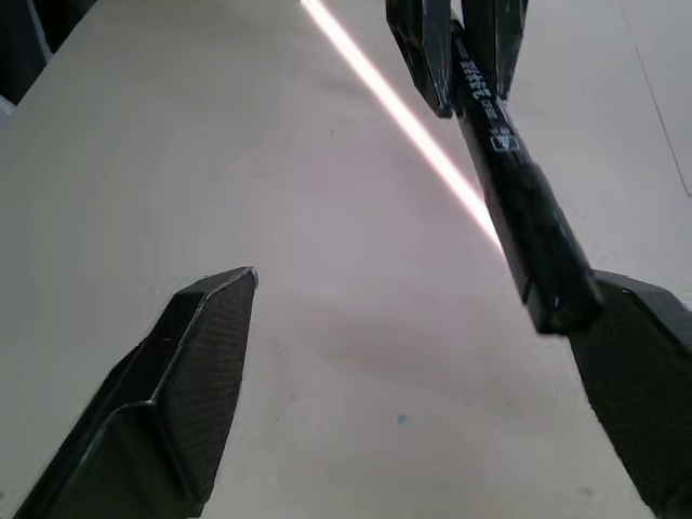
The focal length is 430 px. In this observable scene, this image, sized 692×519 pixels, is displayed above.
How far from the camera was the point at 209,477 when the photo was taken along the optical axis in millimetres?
72

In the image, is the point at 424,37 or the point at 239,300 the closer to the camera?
the point at 239,300

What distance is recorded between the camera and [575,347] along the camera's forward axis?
8.9 centimetres

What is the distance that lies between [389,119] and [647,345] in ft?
0.689

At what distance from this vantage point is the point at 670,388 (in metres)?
0.063

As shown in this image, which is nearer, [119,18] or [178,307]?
[178,307]

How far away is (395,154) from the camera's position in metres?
0.239

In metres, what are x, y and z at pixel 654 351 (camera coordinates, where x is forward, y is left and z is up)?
(0.066, -0.049, -0.015)

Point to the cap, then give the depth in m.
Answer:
(542, 261), 0.086 m

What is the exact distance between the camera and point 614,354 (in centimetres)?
7.6

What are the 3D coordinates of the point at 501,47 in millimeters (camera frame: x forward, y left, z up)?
(130, -49, 65)

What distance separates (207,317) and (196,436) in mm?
19

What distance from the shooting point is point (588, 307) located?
0.076m

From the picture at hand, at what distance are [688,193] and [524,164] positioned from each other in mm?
283

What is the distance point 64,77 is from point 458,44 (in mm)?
197

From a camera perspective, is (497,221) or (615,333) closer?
(615,333)

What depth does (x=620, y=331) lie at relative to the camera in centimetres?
7.4

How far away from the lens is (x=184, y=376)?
0.065 metres
